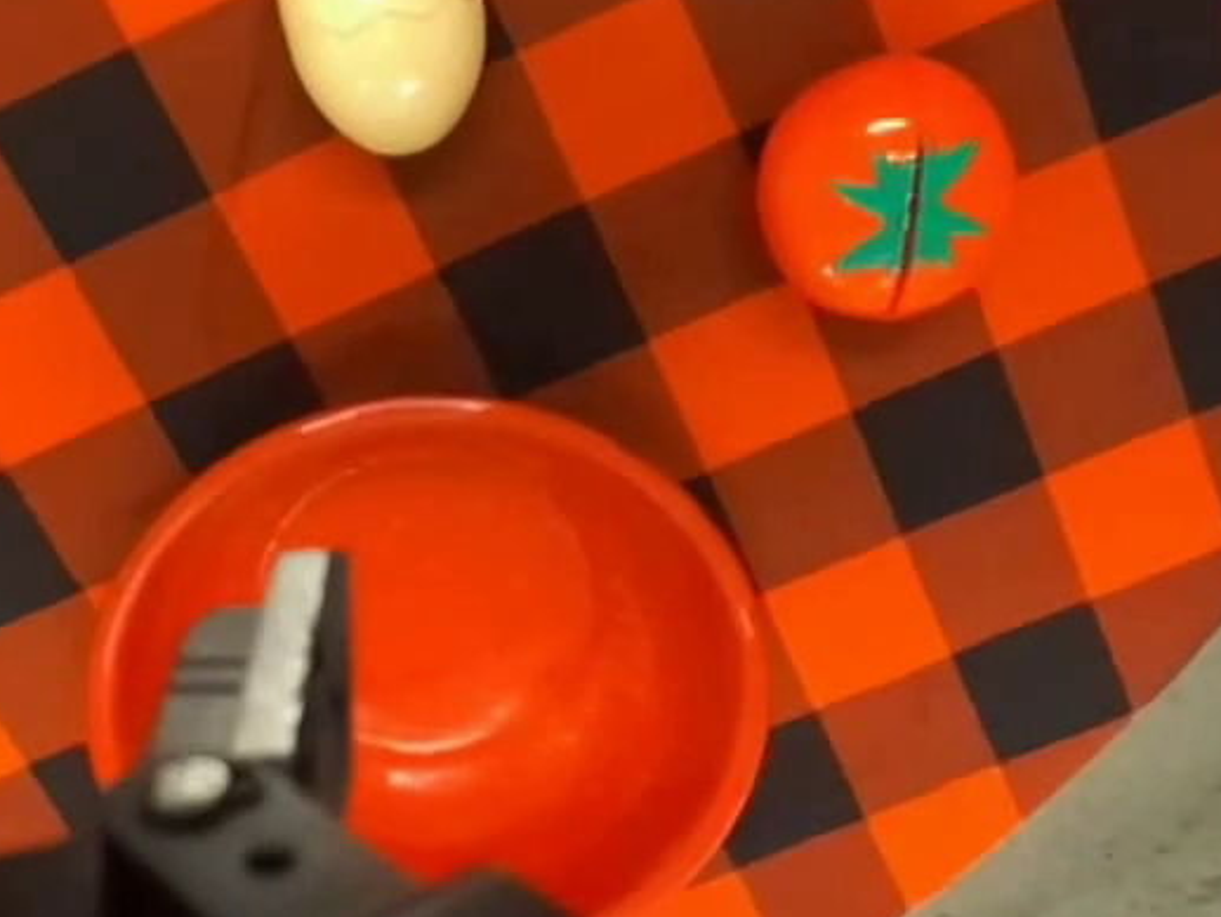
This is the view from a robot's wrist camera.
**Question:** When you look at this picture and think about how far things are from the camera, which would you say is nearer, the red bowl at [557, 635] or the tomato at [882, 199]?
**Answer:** the tomato

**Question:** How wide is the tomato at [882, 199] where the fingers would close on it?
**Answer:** about 5.7 cm

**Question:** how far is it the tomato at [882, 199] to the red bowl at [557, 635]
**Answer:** about 15.1 cm

